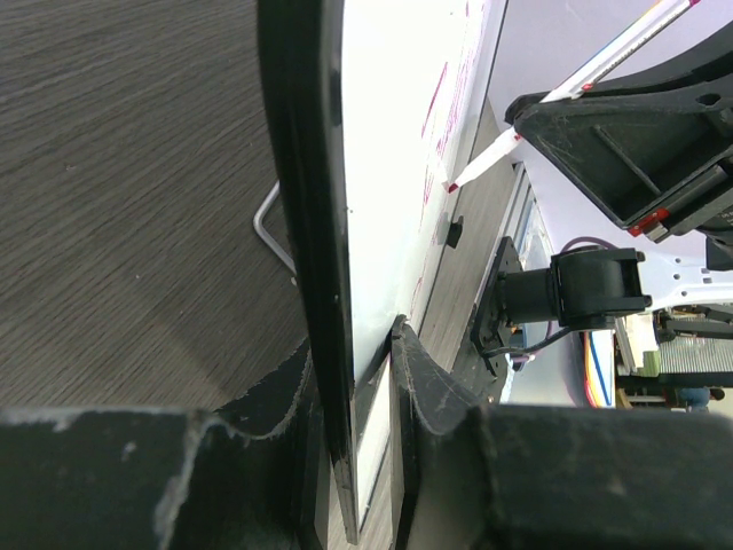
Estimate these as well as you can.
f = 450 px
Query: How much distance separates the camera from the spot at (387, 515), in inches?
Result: Looks like 12.4in.
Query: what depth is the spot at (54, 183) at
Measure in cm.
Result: The spot at (54, 183) sits about 17.4cm away.
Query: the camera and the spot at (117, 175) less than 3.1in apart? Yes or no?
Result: No
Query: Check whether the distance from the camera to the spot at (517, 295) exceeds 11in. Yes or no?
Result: Yes
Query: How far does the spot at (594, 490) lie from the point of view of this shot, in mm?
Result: About 31mm from the camera.
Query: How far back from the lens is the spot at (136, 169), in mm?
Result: Roughly 202mm from the viewpoint.
